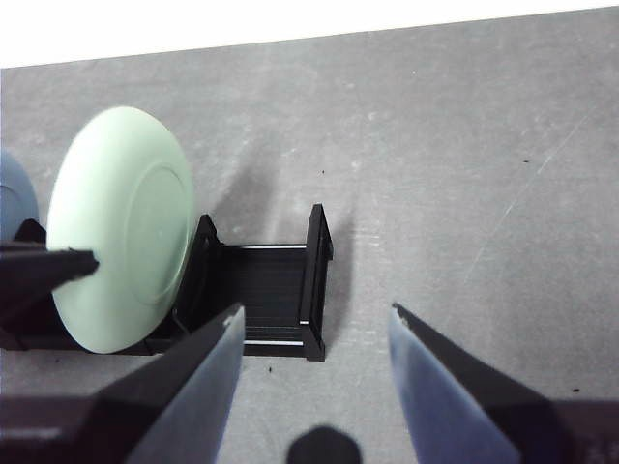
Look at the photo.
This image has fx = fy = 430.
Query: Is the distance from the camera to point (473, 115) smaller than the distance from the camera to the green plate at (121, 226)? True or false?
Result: false
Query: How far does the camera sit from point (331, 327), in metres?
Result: approx. 0.410 m
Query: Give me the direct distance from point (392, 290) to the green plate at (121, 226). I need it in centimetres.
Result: approx. 24.8 cm
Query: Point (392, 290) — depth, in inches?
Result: approx. 16.5 in
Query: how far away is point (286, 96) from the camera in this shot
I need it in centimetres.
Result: approx. 62.1 cm
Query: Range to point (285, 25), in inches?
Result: approx. 27.3 in
